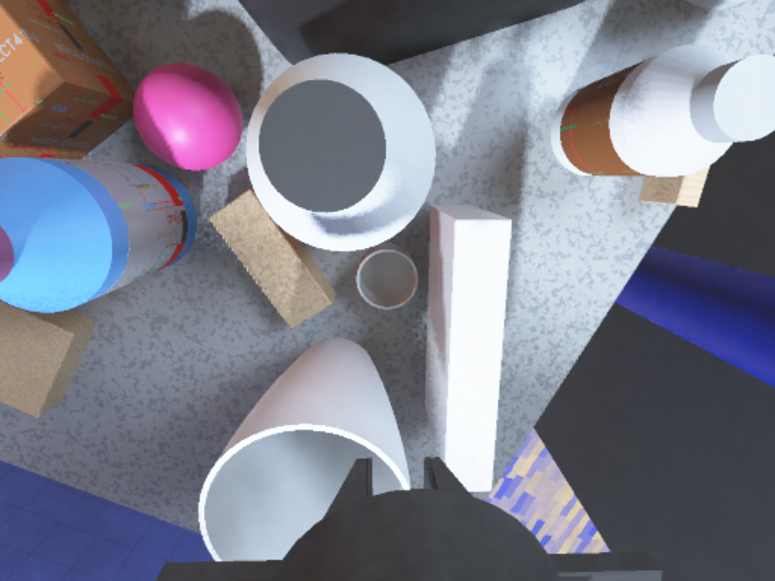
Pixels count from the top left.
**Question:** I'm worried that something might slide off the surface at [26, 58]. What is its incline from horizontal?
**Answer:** 0°.

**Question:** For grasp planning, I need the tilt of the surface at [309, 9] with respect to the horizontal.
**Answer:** 90°.

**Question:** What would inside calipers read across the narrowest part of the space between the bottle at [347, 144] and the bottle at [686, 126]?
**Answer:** 93mm.

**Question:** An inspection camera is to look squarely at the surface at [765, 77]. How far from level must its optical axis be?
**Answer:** 90°.

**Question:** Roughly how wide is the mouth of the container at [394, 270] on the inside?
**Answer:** 36mm.

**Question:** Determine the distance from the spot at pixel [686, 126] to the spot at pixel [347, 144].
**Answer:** 158mm.

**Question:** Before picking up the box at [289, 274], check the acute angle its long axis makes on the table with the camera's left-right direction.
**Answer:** 57°.

